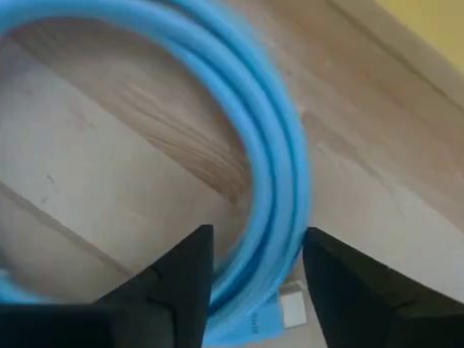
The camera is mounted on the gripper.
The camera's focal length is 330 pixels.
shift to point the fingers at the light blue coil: left: 2.1 cm, up: 6.6 cm
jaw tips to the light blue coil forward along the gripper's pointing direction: 1.4 cm
